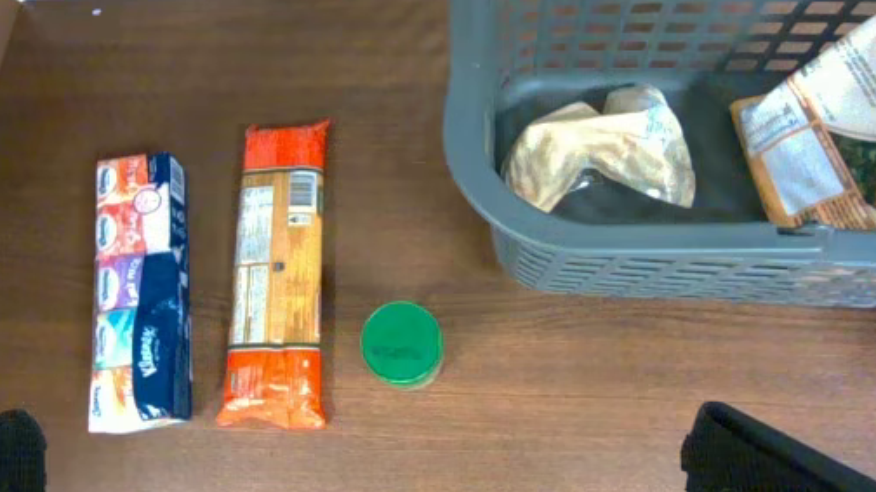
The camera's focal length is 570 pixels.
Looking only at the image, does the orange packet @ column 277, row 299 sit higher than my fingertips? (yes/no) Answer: Yes.
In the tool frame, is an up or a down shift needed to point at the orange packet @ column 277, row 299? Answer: Down.
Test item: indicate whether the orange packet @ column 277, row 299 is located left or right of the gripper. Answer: left
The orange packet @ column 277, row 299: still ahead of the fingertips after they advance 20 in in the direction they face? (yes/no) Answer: No.
